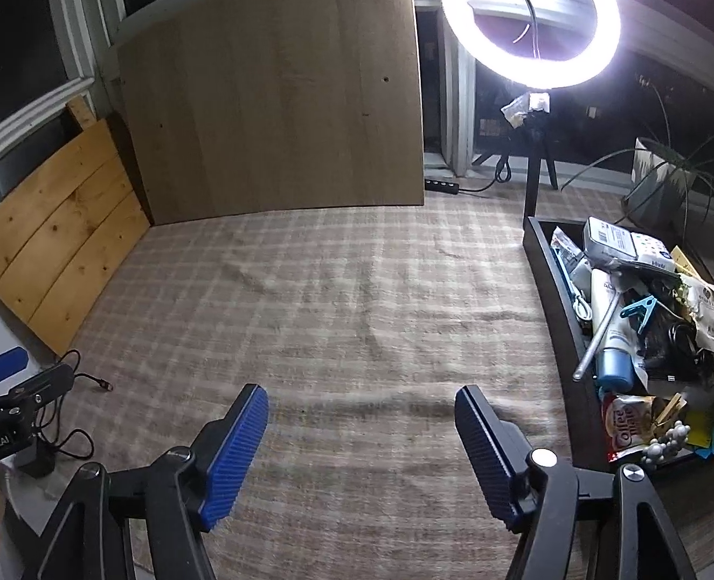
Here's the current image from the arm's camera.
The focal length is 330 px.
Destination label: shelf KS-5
### the black tray near [555, 273] further from lens than the teal clip near [638, 308]
Yes

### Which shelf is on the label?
The label says shelf KS-5.

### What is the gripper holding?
Nothing, it's empty.

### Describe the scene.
Black robot grippers with ribbed pads reach over a surface covered with a checked beige-brown cloth. A dark tray full of assorted small items sits on the right, with a glowing ring light and a potted plant behind it. Wooden boards stand along the back and left, in front of windows.

